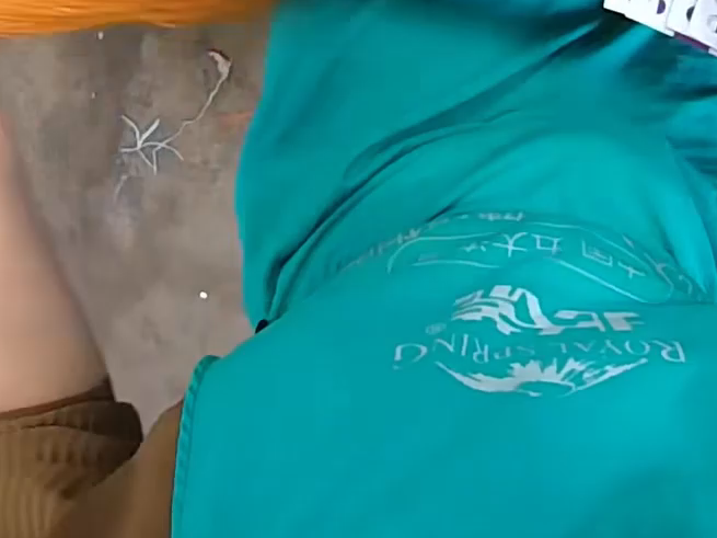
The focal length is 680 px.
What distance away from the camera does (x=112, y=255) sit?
1171 mm

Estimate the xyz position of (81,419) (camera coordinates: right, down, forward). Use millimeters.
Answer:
(-151, 90, 346)

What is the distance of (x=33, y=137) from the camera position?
111.1 centimetres

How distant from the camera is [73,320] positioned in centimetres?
35.7

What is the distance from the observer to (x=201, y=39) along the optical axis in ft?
3.256

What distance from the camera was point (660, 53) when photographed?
44.8 centimetres

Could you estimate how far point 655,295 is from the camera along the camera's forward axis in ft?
0.920

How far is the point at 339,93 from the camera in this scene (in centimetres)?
46.9

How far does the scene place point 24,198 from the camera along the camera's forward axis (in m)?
0.310

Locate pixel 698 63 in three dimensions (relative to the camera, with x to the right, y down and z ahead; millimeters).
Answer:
(255, -143, 441)

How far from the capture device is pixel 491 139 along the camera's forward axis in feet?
1.410
